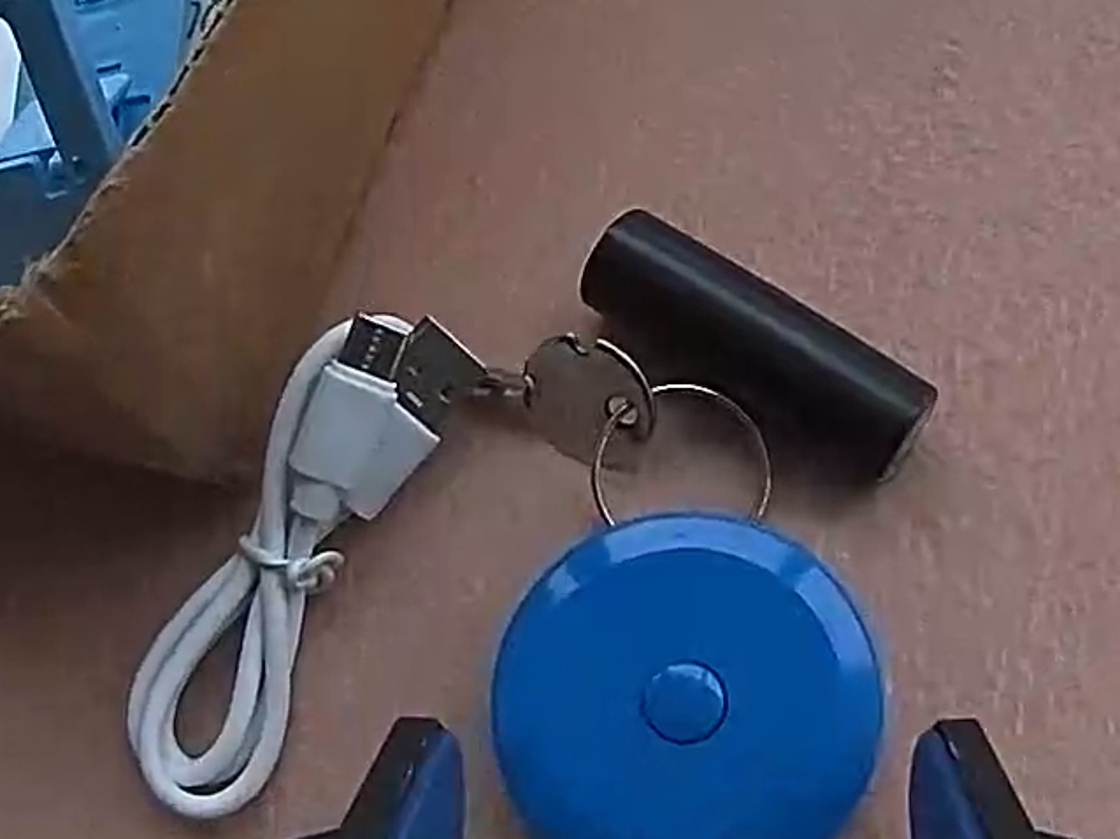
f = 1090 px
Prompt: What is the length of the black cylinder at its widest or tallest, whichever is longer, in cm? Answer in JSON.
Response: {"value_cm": 5.3}

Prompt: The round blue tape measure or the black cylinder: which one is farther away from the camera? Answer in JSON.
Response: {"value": "black cylinder"}

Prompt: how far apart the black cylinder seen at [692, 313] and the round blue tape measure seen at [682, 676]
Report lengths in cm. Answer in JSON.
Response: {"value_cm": 5.1}

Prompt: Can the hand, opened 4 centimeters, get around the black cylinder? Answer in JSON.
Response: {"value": true}

